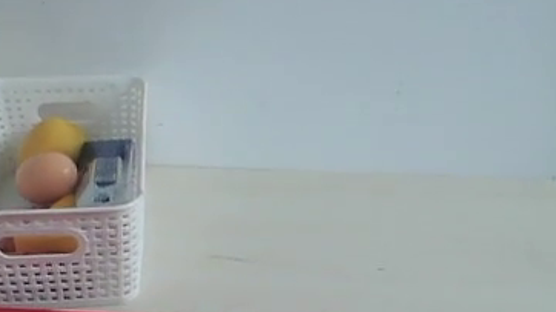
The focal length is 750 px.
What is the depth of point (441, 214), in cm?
64.2
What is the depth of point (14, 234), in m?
0.509
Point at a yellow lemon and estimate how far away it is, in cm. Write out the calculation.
Pixel: (54, 136)
Opposite edges: (23, 140), (84, 138)
Span in pixels = sqrt((84 - 23)^2 + (140 - 138)^2) = 61 px
Real span ≈ 5.3 cm
Depth = focal length * real span / span in pixels = 750 * 5.3 / 61 = 65.2 cm
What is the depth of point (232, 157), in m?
0.710
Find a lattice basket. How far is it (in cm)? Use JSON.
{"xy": [94, 272], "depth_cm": 53.7}
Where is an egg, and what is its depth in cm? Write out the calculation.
Pixel: (46, 177)
Opposite edges: (16, 179), (76, 179)
Span in pixels = 76 - 16 = 60 px
Real span ≈ 5.1 cm
Depth = focal length * real span / span in pixels = 750 * 5.1 / 60 = 63.7 cm
